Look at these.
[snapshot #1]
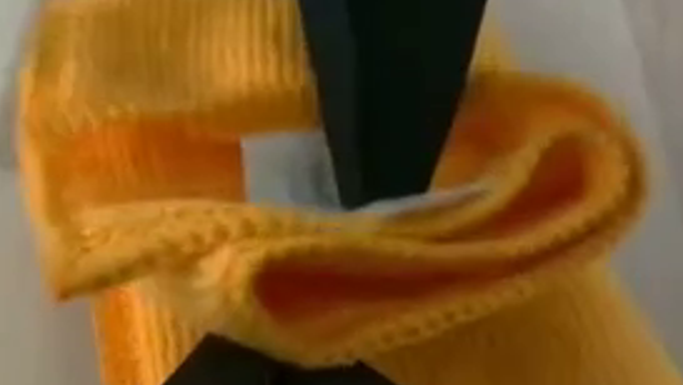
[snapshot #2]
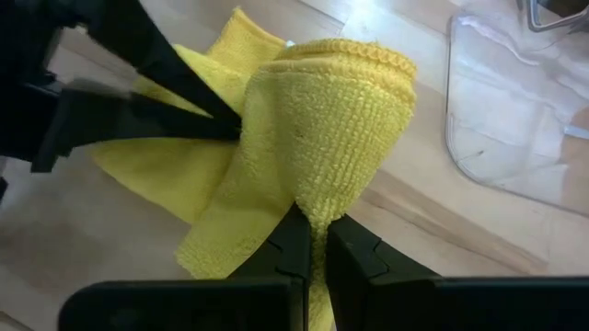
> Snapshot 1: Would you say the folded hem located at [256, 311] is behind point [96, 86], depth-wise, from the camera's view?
no
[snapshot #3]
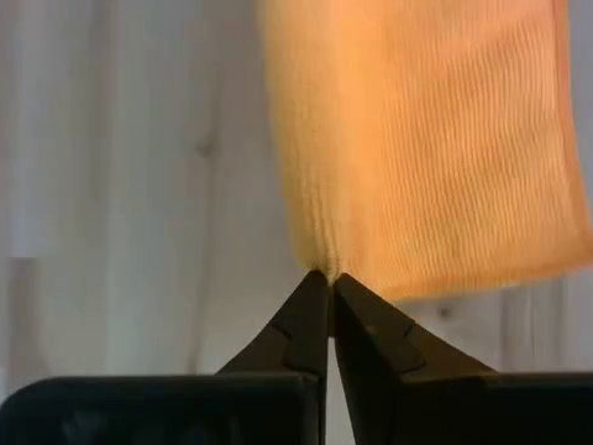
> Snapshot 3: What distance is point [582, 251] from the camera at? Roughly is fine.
16cm
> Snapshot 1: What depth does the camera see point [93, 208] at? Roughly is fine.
11cm
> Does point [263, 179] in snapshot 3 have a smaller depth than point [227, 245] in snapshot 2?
no
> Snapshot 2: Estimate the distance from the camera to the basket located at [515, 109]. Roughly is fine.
21cm
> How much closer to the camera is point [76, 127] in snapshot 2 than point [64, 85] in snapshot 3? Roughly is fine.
8cm
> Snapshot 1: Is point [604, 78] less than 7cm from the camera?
no
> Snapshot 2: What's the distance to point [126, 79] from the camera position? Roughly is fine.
17cm
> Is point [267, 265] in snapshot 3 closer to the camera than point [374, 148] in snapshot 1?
no
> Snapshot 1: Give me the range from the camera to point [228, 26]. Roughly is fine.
12cm
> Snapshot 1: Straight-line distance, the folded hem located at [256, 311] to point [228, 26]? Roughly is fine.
5cm
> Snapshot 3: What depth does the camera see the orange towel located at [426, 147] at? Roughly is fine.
16cm
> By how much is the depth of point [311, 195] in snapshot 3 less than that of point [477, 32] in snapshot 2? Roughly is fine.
11cm
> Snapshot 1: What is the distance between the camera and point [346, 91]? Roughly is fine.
10cm
